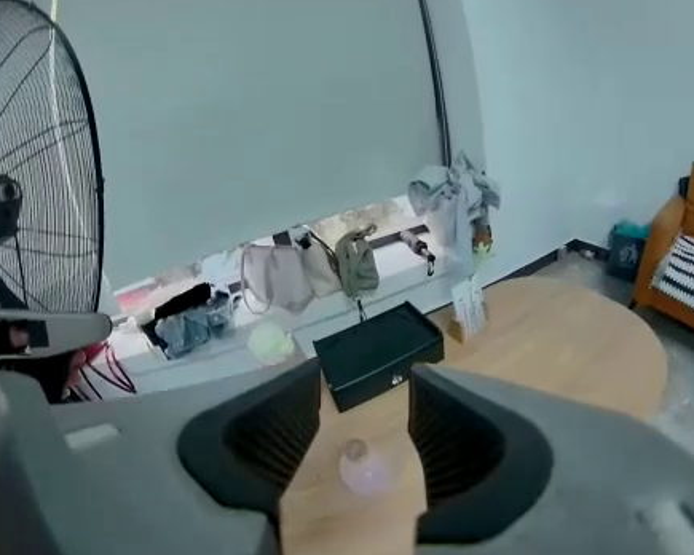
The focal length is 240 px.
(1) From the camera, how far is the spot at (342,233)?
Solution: 1.104 m, roughly.
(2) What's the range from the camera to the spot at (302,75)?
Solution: 0.756 m.
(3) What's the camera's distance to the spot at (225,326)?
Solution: About 0.877 m from the camera.
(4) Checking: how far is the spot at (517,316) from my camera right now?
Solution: It's roughly 0.513 m from the lens.
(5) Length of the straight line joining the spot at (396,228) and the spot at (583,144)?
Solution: They're about 1.347 m apart.
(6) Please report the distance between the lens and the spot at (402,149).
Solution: Its depth is about 1.005 m.
